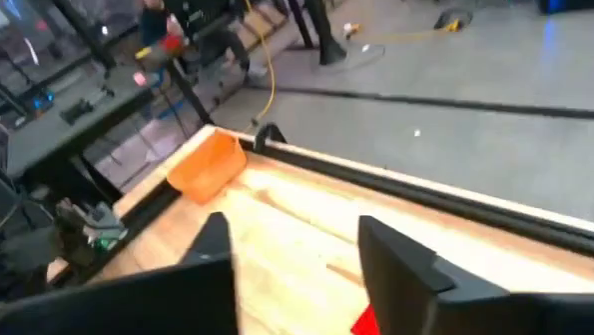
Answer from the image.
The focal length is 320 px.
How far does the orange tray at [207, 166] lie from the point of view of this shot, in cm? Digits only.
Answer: 72.0
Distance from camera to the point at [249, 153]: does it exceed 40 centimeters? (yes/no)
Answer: yes
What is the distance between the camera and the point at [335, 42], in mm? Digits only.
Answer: 2957
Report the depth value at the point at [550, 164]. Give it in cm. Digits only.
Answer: 138.6
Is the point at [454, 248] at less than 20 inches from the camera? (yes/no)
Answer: yes
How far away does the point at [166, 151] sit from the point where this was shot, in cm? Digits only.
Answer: 301.4
